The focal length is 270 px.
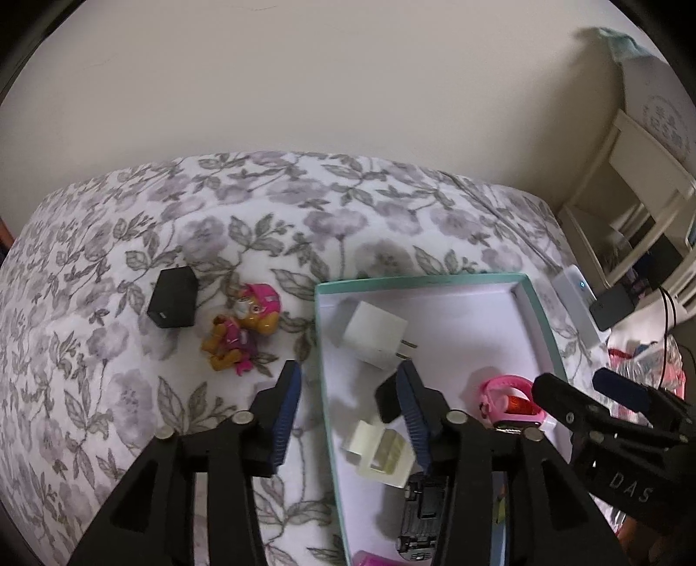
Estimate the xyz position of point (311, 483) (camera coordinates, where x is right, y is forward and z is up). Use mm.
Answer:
(-27, 164, -137)

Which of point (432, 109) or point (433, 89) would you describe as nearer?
point (433, 89)

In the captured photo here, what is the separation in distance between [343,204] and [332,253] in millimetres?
80

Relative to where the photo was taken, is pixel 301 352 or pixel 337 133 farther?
pixel 337 133

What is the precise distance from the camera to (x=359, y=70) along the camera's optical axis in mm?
276

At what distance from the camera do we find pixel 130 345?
198 mm

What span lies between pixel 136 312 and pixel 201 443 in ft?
0.779

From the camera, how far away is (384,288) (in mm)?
234

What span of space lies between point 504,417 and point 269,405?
7.21 inches

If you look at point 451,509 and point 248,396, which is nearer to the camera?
point 451,509

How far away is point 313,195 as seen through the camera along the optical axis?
1.040 ft

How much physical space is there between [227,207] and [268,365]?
0.208 metres

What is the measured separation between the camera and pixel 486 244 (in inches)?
12.01

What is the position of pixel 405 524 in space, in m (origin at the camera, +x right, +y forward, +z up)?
(0.040, 0.131, -0.154)

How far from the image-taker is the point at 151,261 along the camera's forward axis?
0.816ft

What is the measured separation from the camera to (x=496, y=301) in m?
0.259

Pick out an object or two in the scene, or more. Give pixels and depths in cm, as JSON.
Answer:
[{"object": "white plug", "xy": [374, 333], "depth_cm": 20.1}, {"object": "pink watch", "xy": [509, 400], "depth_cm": 18.4}, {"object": "teal-rimmed box", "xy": [418, 281], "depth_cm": 23.5}, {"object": "white watch", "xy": [383, 444], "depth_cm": 16.1}, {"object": "black cube charger", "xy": [172, 298], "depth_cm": 19.4}]

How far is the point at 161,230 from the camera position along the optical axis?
270 mm
